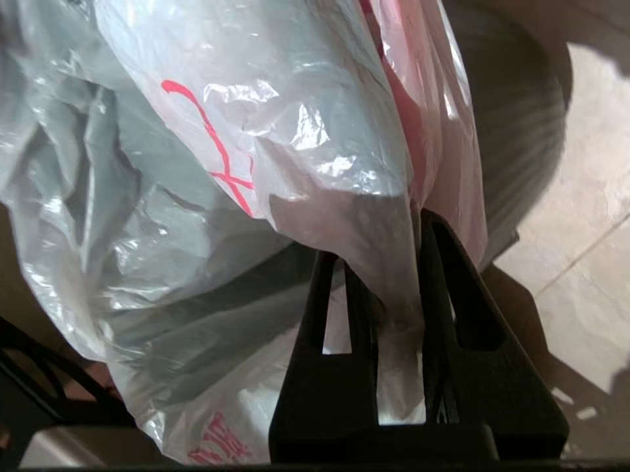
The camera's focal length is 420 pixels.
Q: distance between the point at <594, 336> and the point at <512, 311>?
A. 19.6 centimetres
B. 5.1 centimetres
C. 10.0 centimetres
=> C.
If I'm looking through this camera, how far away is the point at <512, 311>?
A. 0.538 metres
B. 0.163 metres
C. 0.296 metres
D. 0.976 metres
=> A.
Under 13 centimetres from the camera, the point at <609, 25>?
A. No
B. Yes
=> A.
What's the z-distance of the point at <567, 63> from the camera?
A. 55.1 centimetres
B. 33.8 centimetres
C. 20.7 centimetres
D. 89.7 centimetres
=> B.
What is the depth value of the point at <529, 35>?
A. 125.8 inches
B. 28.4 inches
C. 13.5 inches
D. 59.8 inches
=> C.
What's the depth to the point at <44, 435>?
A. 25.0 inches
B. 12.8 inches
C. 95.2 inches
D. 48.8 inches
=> B.
